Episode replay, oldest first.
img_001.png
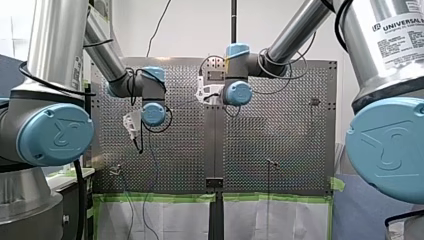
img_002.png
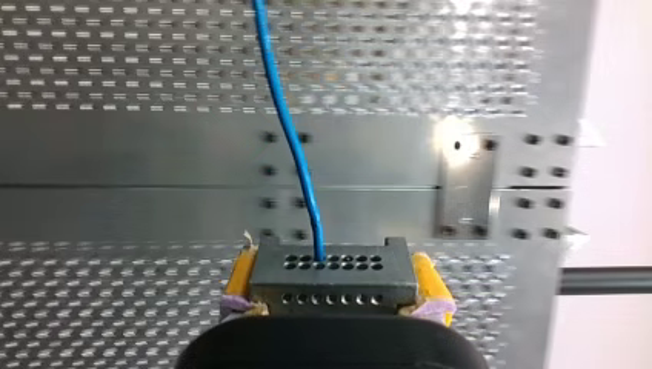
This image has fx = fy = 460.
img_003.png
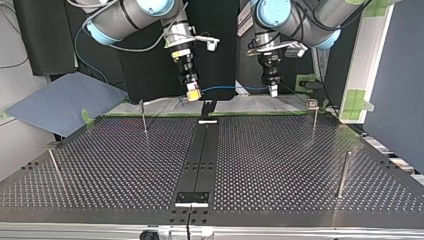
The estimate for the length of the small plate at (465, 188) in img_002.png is 11.3 centimeters.
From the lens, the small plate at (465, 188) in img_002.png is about 43.5 centimeters away.
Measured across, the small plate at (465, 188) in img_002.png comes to 5.0 centimeters.
